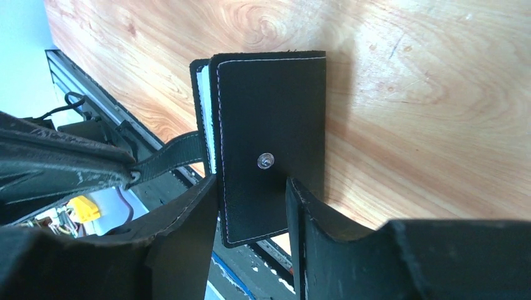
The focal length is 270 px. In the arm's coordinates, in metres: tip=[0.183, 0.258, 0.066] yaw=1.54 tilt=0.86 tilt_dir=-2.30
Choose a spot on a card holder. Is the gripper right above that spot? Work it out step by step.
Card holder: at (260, 90)
Where the gripper would land: (252, 180)
Offset right in the image ≈ 0.003 m
Offset up in the image ≈ 0.050 m
Image right, in the arm's axes = (cos(yaw), sin(yaw)) = (cos(1.54), sin(1.54)) = (0.031, 1.000)
Image up, in the arm's axes = (-sin(yaw), cos(yaw)) = (-1.000, 0.031)
Move = offset right × image right + offset up × image up = 0.003 × (0.031, 1.000) + 0.050 × (-1.000, 0.031) = (-0.050, 0.005) m
New position = tip + move = (0.183, 0.258) + (-0.050, 0.005) = (0.133, 0.263) m
Length of the move = √((-0.050)² + 0.005²) = 0.050 m
Lined up (within 0.02 m)? 0.050 ≥ 0.02, so no
